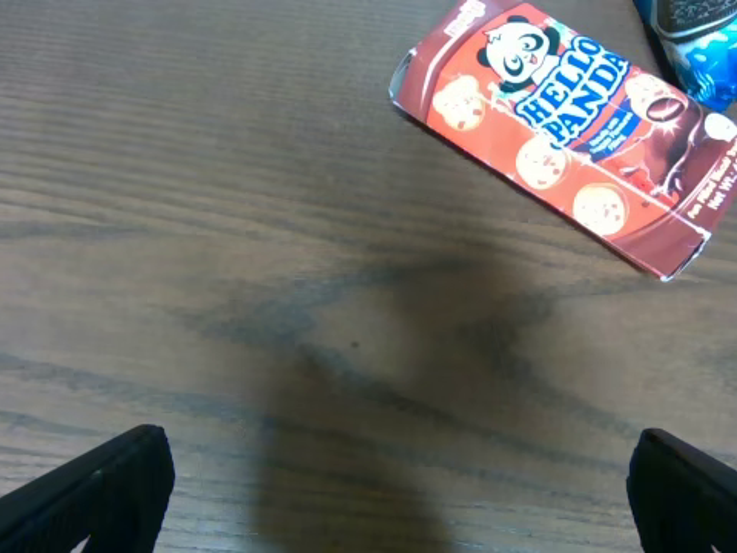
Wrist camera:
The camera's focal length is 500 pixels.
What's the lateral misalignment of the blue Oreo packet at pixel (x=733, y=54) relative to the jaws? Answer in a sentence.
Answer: The side-to-side move that centers the gripper on the blue Oreo packet at pixel (x=733, y=54) is 15.2 cm right.
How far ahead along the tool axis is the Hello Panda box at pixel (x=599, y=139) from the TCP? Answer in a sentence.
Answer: In the pointing direction, the distance still to close between the jaws and the Hello Panda box at pixel (x=599, y=139) is 13.1 cm.
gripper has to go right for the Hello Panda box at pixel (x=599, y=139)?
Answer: Yes
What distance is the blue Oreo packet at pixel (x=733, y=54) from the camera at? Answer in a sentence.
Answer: The estimated depth of the blue Oreo packet at pixel (x=733, y=54) from the camera is 22.3 cm.
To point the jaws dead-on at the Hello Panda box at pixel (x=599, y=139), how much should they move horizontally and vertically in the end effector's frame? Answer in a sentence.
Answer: To center the Hello Panda box at pixel (x=599, y=139) on the tool axis, the gripper moves 8.1 cm right and 3.5 cm up.
